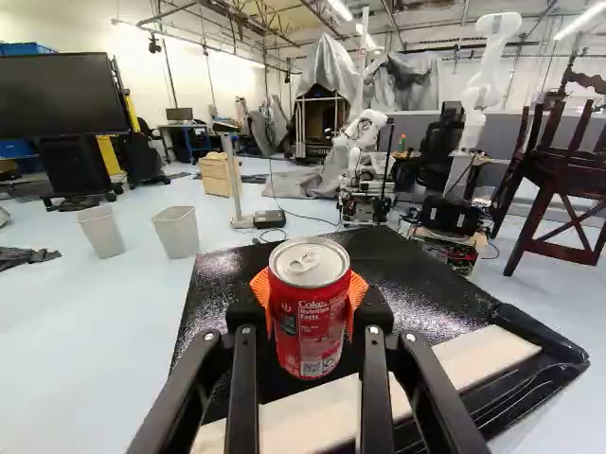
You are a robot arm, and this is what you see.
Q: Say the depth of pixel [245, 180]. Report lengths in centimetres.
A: Roughly 453.8 centimetres.
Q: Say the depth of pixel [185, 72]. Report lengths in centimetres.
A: Roughly 590.8 centimetres.
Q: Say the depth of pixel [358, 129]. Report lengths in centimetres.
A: Roughly 224.4 centimetres.
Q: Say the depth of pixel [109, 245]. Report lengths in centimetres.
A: Roughly 198.0 centimetres.
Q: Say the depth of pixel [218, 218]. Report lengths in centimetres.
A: Roughly 285.0 centimetres.
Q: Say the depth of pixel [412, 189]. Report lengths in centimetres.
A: Roughly 298.4 centimetres.
